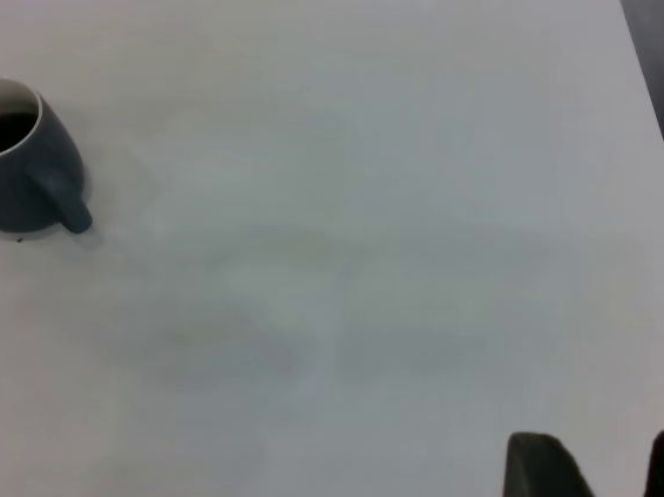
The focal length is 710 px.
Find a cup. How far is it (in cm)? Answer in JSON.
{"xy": [12, 170], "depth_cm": 49.8}
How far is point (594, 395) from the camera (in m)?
0.499
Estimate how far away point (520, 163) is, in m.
0.600
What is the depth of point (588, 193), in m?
0.586
